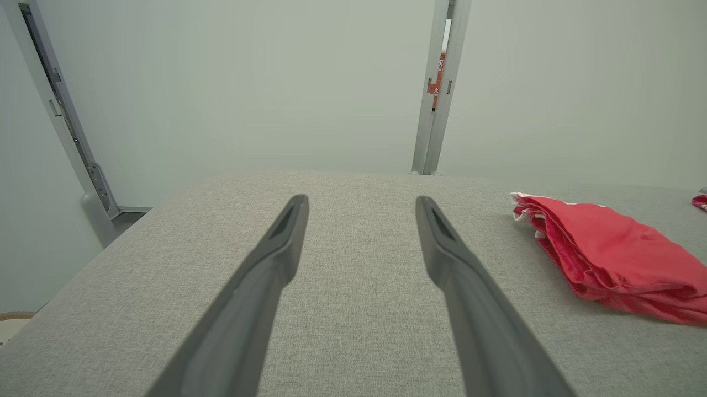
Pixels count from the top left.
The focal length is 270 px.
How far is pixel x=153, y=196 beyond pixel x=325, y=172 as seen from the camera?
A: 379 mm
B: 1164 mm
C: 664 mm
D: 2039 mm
A
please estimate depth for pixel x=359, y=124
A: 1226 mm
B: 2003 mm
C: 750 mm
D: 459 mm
C
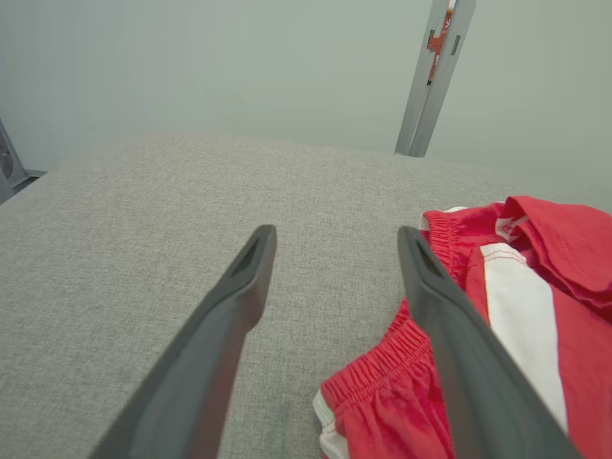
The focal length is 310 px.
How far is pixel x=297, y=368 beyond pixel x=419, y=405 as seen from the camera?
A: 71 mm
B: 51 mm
B
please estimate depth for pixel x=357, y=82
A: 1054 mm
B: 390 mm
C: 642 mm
C
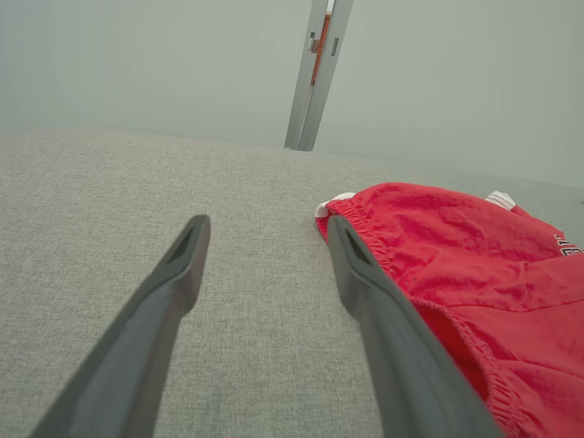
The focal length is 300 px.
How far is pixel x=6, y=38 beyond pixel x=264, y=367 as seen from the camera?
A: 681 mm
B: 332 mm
B
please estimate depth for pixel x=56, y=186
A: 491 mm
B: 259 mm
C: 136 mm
B
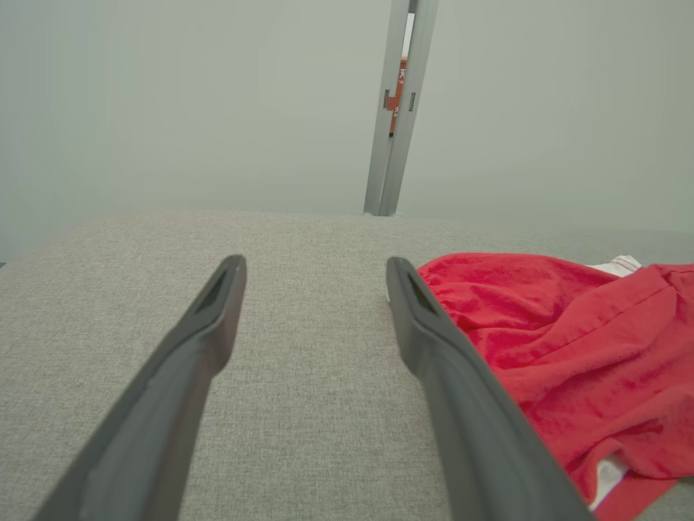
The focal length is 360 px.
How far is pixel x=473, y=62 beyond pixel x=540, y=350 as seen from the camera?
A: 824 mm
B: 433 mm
B
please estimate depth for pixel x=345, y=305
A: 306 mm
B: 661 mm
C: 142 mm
A
